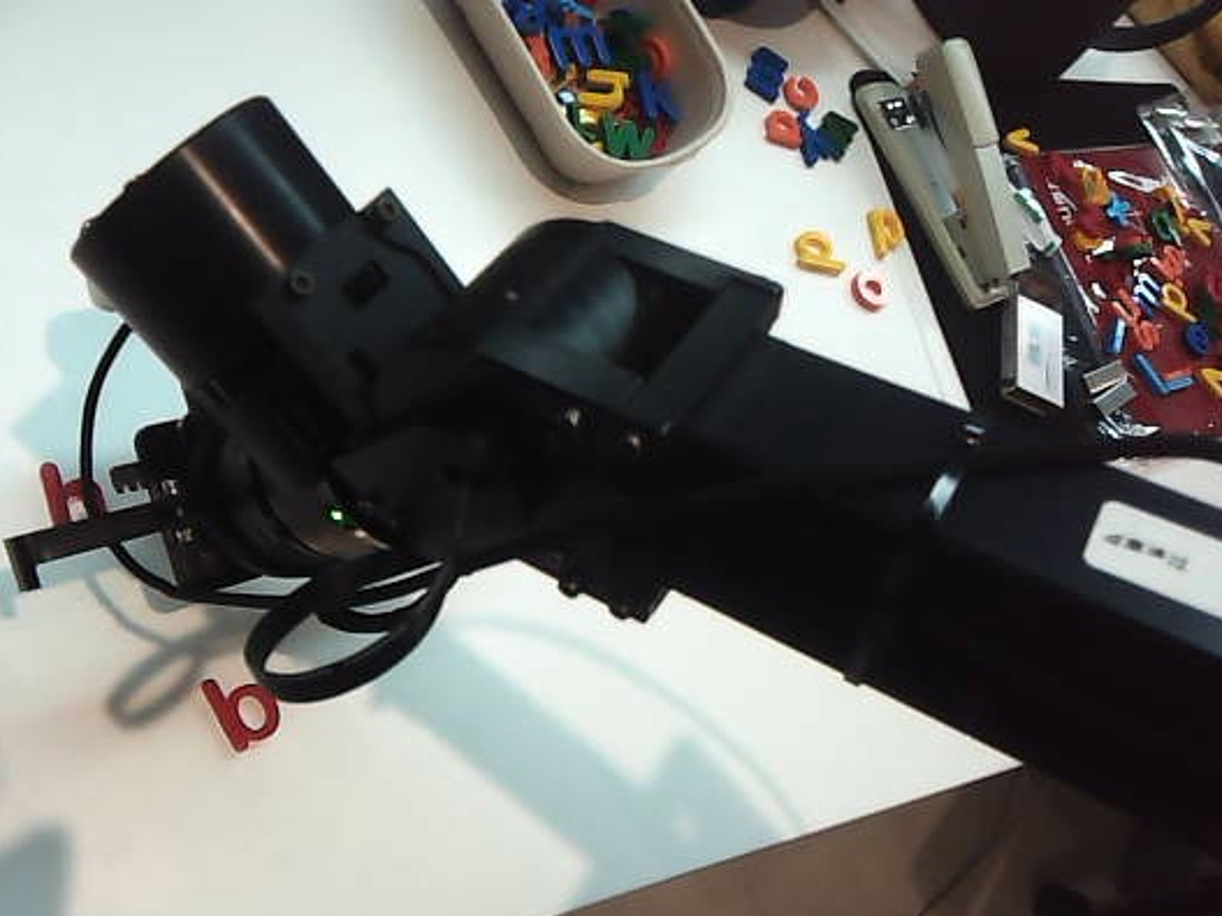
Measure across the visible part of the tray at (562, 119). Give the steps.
Actual span ≈ 11.8 cm
Edge pixels: (506, 95), (726, 95)
Apparent span = 726 - 506 = 220 px
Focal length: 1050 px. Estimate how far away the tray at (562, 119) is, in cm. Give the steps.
Distance from the camera = focal length · actual span / apparent span = 1050 · 11.8 / 220 = 56.3 cm
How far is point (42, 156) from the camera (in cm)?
45.9
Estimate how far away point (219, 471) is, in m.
0.331
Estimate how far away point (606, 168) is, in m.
0.536
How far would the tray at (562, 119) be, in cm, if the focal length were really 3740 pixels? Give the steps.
Distance from the camera = focal length · actual span / apparent span = 3740 · 11.8 / 220 = 200.6 cm
